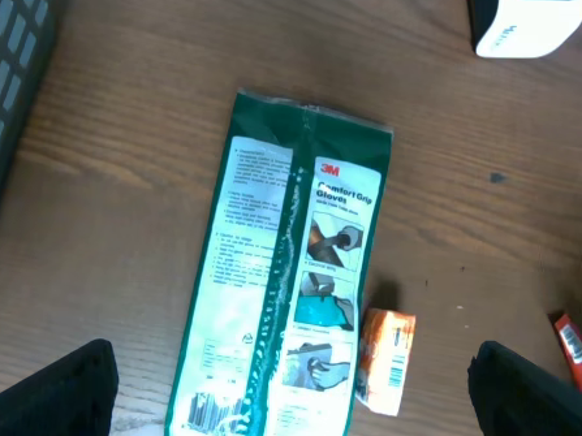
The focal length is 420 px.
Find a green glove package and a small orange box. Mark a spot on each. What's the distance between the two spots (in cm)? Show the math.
Green glove package: at (263, 388), depth: about 31.0 cm
Small orange box: at (387, 336), depth: about 32.1 cm
Difference in the image plane: about 10.0 cm
Depth difference = 32.1 - 31.0 = 1.1 cm
Distance = sqrt(difference in the image plane^2 + depth difference^2) = sqrt(10.0^2 + 1.1^2) = 10.1 cm
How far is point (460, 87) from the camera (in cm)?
42.2
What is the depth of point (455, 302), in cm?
38.4
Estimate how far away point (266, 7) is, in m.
0.408
